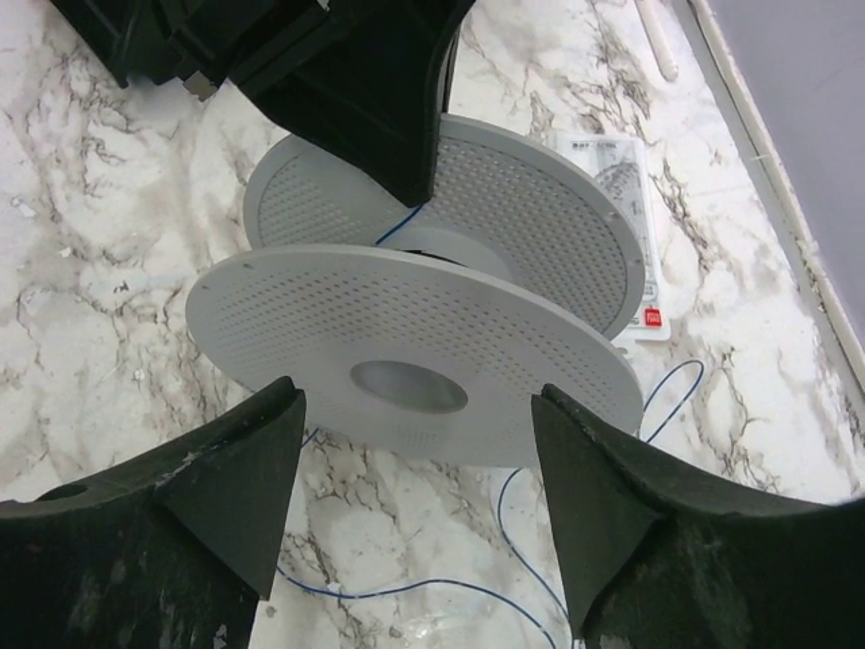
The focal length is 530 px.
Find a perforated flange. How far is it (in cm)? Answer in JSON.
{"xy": [307, 314], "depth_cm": 19.5}
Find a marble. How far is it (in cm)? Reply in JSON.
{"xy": [122, 181], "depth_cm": 37.1}
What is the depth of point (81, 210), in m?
0.36
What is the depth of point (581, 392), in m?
0.20
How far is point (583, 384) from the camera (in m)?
0.20
